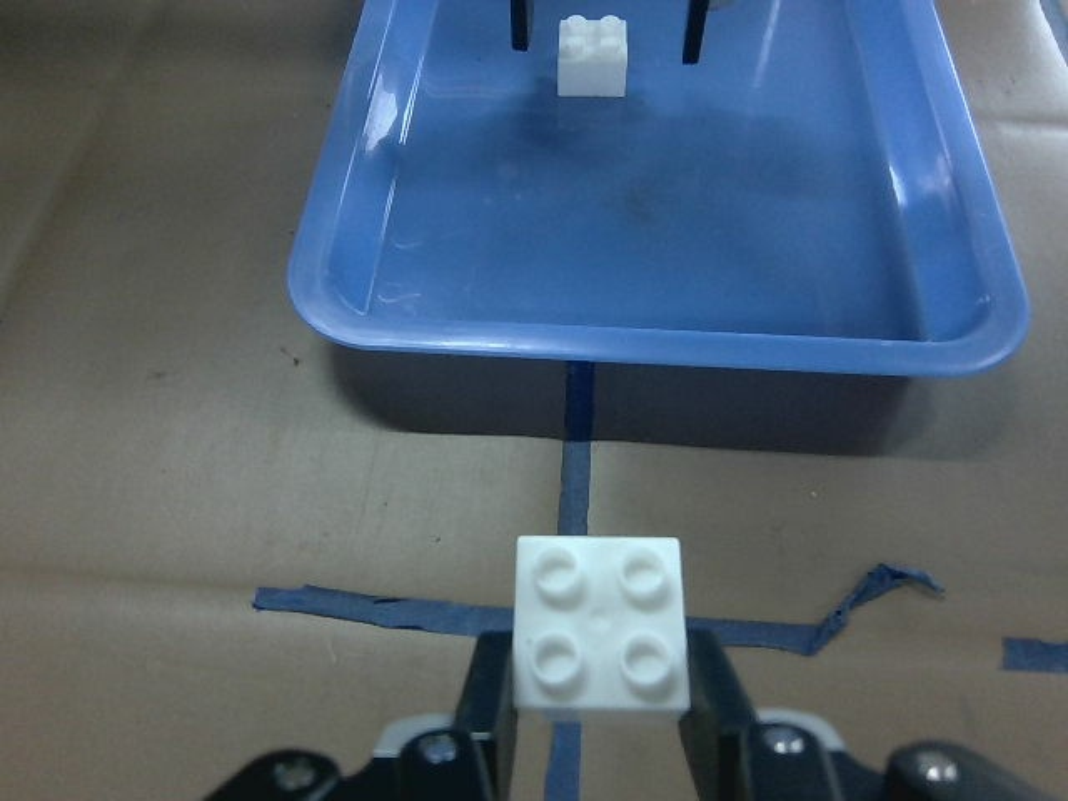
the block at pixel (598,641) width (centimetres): 3.1
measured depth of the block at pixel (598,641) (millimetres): 144
